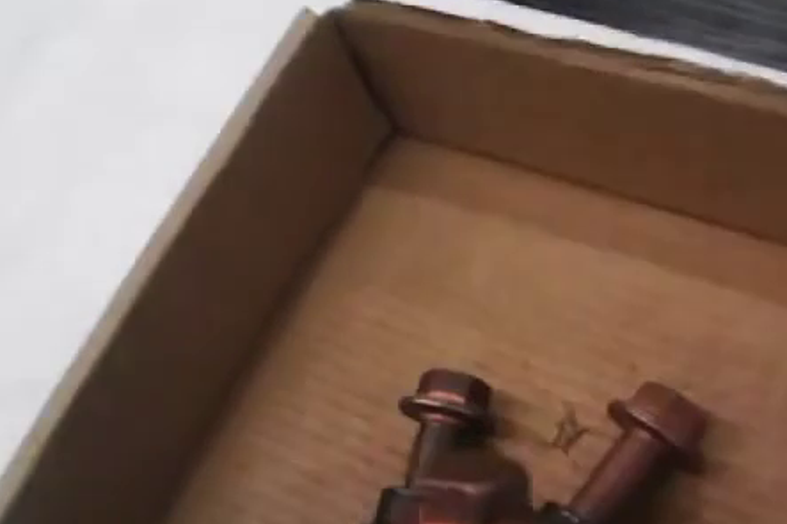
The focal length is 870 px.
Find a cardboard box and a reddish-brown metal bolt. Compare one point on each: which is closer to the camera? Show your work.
Cardboard box: pixel (569, 221), depth ≈ 20.7 cm
Reddish-brown metal bolt: pixel (659, 420), depth ≈ 16.8 cm
Comparison: 16.8 < 20.7
Answer: reddish-brown metal bolt
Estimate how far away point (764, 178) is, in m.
0.176
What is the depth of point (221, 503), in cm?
19.7
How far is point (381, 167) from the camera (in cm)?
22.4
